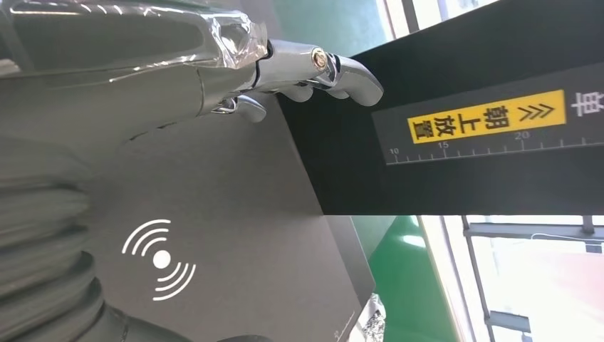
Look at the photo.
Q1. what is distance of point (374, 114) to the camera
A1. 24.8 cm

